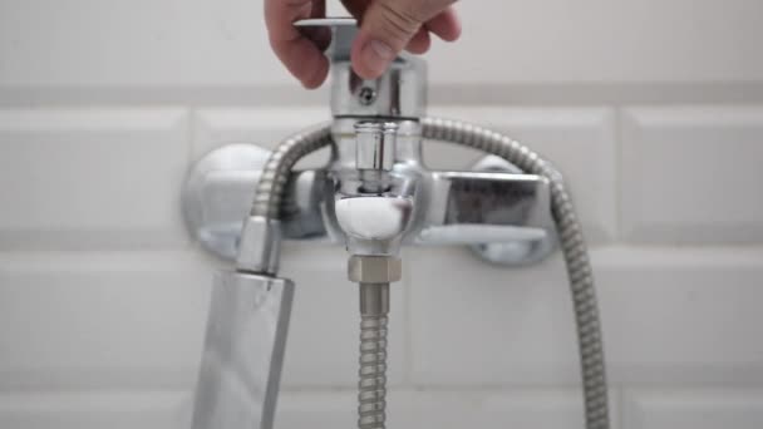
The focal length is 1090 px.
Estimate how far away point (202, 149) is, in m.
0.633
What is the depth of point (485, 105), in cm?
63.1
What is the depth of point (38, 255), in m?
0.637
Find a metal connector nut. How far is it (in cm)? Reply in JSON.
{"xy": [374, 269], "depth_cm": 50.6}
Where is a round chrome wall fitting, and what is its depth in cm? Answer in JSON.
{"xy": [222, 196], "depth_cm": 59.9}
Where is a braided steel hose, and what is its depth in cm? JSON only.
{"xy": [284, 168], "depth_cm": 54.6}
